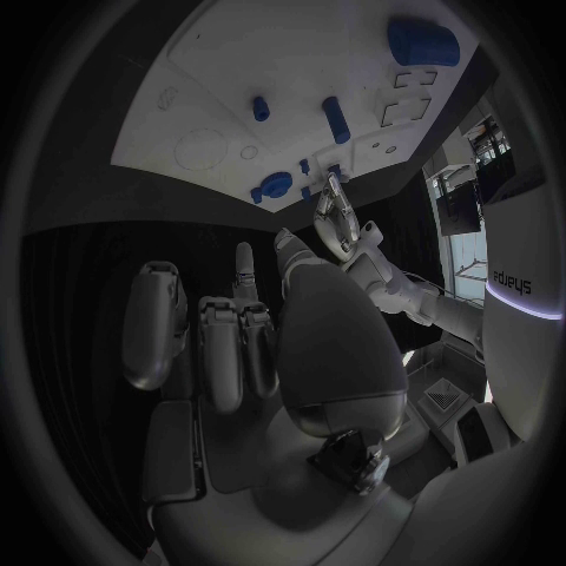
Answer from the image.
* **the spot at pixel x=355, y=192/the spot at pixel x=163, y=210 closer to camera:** The spot at pixel x=163, y=210.
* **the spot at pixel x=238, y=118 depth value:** 4.4 inches.
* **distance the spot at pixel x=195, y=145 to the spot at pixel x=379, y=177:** 18.1 inches.
